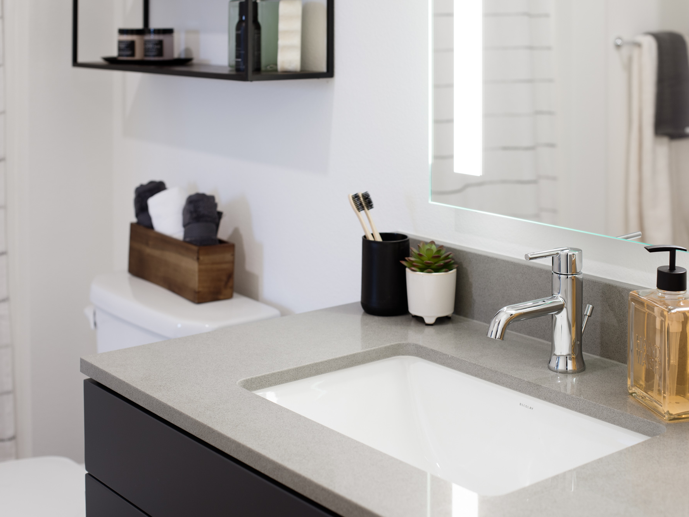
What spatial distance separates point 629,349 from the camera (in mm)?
936

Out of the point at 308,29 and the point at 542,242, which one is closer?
the point at 542,242

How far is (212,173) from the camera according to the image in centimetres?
180

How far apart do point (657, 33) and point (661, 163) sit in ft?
0.52

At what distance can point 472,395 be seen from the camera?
3.53 ft

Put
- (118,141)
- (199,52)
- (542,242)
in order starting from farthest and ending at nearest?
(118,141), (199,52), (542,242)

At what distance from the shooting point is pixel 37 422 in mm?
2125

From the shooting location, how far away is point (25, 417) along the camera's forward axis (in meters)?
2.12

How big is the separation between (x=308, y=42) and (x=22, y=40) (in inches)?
34.0

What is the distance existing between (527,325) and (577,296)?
17 centimetres

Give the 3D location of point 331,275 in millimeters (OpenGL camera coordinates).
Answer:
(-25, -32, -1520)

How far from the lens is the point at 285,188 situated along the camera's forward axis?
160cm

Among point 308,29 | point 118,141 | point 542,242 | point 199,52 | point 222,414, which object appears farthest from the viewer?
point 118,141

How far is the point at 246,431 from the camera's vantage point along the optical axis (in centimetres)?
87

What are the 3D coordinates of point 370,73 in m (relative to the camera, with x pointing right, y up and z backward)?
(0.05, 0.32, -1.37)

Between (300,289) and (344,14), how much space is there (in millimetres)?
542

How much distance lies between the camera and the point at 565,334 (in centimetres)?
103

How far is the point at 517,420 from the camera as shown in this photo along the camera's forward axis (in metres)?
1.02

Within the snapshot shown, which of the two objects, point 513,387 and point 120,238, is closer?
point 513,387

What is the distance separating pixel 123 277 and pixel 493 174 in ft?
3.14

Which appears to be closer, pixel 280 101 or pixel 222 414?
pixel 222 414

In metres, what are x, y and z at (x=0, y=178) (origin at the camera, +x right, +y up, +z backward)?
(-0.87, 0.20, -1.99)

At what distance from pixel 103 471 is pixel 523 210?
70cm
